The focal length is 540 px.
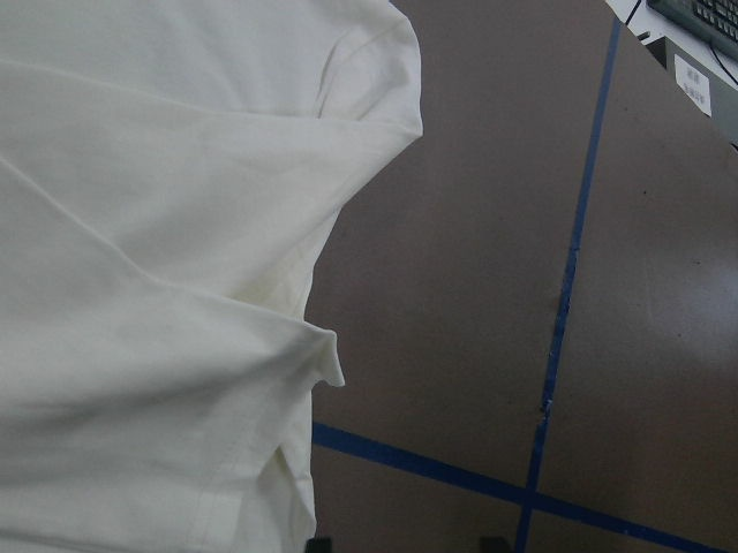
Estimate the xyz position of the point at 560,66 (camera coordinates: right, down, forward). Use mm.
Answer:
(146, -163, 409)

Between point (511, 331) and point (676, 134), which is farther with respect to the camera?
point (676, 134)

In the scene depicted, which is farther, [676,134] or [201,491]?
[676,134]

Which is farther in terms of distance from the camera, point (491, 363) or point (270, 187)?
point (491, 363)

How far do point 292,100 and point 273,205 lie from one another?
64mm

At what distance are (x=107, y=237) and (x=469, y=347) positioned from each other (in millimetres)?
205

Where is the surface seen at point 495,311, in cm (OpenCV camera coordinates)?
(7.9, 2.0, 33.6)

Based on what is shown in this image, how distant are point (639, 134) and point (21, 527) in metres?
0.498

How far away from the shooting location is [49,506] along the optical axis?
0.189 metres

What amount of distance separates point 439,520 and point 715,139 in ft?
1.621

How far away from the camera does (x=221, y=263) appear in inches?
9.20

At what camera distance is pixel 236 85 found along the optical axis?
0.255 meters

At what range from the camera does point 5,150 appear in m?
0.196

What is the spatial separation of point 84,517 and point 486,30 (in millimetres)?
358

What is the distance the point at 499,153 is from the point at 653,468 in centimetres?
27.2

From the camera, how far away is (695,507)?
1.460 feet

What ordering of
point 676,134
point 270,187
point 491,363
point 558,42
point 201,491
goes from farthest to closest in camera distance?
point 676,134 > point 558,42 > point 491,363 > point 270,187 > point 201,491

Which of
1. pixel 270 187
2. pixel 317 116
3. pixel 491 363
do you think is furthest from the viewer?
pixel 491 363

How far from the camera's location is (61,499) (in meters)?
0.191

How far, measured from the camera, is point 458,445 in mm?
306

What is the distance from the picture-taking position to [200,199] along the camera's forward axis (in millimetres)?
234

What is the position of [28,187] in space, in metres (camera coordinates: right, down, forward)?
(-0.126, -0.034, 0.197)

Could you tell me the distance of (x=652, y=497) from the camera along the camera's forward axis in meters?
0.410
